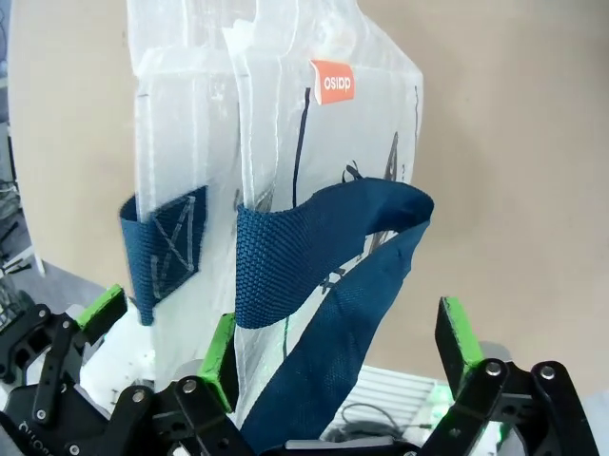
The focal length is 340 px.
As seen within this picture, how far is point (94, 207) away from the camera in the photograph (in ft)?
1.563

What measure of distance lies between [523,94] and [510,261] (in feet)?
0.648

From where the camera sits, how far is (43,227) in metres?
0.537

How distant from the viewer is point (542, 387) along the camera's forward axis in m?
0.076

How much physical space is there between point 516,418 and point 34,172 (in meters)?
0.701

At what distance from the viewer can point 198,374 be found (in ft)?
0.329

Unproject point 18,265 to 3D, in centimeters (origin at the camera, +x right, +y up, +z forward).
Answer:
(-227.6, -24.5, 205.8)

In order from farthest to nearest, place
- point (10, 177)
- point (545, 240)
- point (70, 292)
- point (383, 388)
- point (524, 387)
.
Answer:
point (70, 292)
point (10, 177)
point (383, 388)
point (545, 240)
point (524, 387)

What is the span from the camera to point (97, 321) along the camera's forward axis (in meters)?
0.162

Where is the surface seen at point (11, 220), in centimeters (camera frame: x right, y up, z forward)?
(-219.3, 10.3, 191.2)

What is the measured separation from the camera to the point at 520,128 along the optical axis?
0.992 ft

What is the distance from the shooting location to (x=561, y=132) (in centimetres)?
29.0

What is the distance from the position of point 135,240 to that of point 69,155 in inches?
19.25

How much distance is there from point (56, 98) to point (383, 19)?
1.554ft

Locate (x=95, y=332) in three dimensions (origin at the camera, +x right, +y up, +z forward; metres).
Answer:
(-0.116, -0.054, 0.161)

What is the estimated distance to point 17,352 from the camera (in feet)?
0.407

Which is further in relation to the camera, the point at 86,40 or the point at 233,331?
the point at 86,40

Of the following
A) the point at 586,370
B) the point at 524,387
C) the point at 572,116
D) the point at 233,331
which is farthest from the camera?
the point at 586,370

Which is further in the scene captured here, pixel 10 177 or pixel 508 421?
pixel 10 177

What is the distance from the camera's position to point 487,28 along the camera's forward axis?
0.267 m

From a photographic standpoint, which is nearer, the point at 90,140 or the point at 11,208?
the point at 90,140

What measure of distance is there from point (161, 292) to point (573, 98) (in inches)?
16.05

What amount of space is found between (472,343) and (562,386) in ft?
0.119
